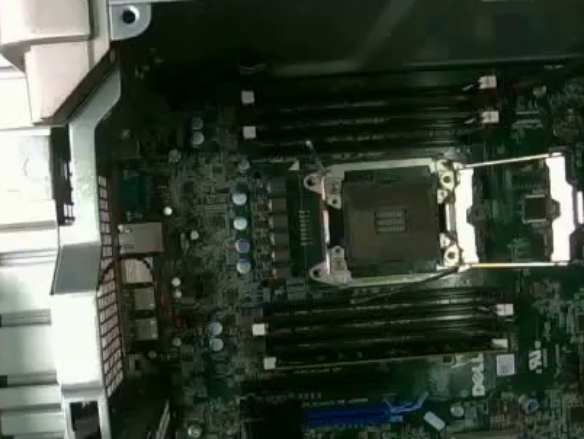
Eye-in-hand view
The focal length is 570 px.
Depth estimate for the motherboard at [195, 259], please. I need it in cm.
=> 34.5 centimeters
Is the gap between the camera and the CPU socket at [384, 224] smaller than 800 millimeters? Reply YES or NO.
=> YES
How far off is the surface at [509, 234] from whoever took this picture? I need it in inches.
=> 14.5 inches
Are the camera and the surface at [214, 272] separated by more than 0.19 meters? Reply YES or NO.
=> YES
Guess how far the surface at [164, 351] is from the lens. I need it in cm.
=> 34.0 centimeters
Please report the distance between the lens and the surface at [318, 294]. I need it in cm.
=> 35.3 centimeters
